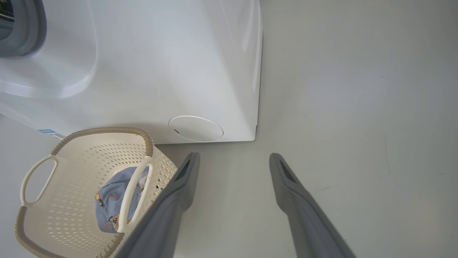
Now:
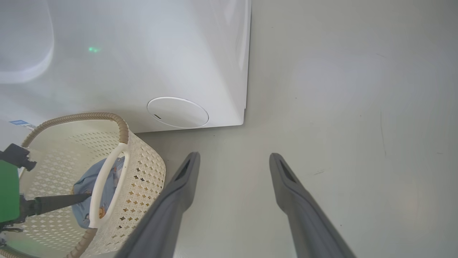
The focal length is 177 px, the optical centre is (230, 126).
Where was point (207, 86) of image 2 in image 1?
[224, 107]
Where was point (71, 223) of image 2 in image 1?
[90, 226]
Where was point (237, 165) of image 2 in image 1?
[248, 178]
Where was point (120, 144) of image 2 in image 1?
[146, 157]
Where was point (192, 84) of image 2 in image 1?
[211, 105]
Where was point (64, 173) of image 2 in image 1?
[86, 180]
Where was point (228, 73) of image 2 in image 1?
[243, 97]
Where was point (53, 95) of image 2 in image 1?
[85, 110]
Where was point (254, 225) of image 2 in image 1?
[263, 237]
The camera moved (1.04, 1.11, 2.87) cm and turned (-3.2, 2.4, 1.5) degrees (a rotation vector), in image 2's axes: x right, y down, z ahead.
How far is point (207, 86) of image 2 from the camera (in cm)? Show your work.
Match in image 1: (224, 107)
Lens distortion: small
Without the rotation = (224, 107) rotated by (3.2, -2.4, -1.5) degrees = (216, 97)
Shift in y = 97 − 86 = 11 px
Pixels from centre = 97 − 126 = -29 px
Depth = (focal length × move down − pixels from centre × move ahead) / shift = (177 × 1.11 − (-29) × 2.87) / 11 = (196.47 − (-83.23)) / 11 = 279.7 / 11 = 25.4 cm
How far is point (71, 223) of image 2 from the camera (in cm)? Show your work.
Match in image 1: (90, 226)
Lens distortion: too large to triangulate
Estimated depth ≈ 36.7 cm
